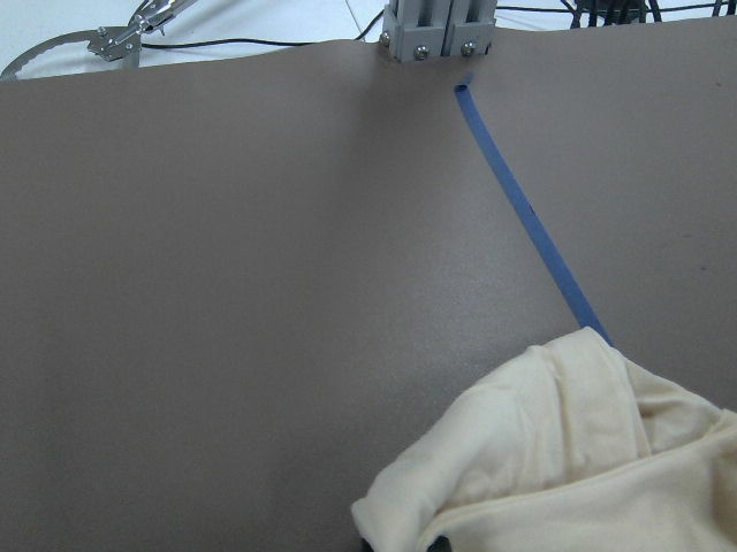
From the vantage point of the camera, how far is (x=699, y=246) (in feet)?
0.904

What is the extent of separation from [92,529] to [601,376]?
19.4 cm

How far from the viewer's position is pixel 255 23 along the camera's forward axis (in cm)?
56.1

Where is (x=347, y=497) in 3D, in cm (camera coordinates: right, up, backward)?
(-0.8, -7.9, -19.3)

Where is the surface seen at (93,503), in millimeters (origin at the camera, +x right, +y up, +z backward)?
(-96, -79, -187)

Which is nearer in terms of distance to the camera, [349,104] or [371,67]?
[349,104]

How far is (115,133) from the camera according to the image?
0.298 m

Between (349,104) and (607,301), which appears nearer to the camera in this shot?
(607,301)

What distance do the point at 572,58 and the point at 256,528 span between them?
1.152 ft

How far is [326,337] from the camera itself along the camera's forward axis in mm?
231

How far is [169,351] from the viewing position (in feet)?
0.732

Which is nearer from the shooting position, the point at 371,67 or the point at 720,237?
the point at 720,237

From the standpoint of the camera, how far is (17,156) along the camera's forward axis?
0.283 meters

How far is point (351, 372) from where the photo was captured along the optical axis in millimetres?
222

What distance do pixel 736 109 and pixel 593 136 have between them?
111mm

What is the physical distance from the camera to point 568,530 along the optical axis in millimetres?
180

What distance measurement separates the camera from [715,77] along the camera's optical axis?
0.368 m

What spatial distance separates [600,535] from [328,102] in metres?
0.262

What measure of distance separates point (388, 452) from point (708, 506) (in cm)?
11.6

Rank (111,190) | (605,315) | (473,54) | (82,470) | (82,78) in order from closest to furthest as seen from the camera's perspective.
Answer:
(82,470) → (605,315) → (111,190) → (82,78) → (473,54)

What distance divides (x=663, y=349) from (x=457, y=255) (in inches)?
3.97

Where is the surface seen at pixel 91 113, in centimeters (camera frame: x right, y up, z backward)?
(-15.9, 9.5, -30.6)

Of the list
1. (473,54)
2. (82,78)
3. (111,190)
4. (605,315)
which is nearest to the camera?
(605,315)
